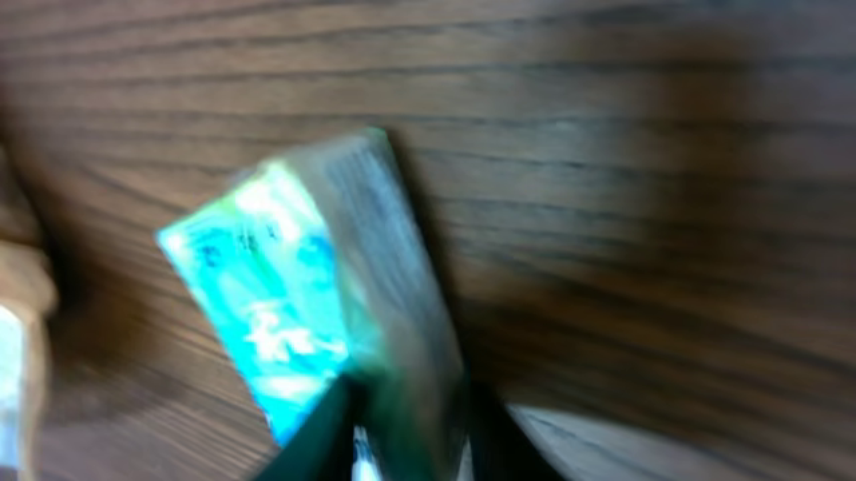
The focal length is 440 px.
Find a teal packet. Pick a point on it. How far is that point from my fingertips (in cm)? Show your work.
Where the fingertips would meet: at (423, 397), depth ≈ 9.5 cm
Teal packet: at (298, 258), depth ≈ 7.6 cm
Ahead = object depth − fingertip depth = 7.6 − 9.5 = -1.9 cm
Right of the fingertips ≈ -2.2 cm
Down from the fingertips ≈ -3.1 cm
Distance = √(ahead² + right² + down²) = √((-1.9)² + (-2.2)² + (-3.1)²) = 4.2 cm
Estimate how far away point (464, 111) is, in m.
0.08
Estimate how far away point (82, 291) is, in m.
0.16
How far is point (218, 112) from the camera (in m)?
0.11
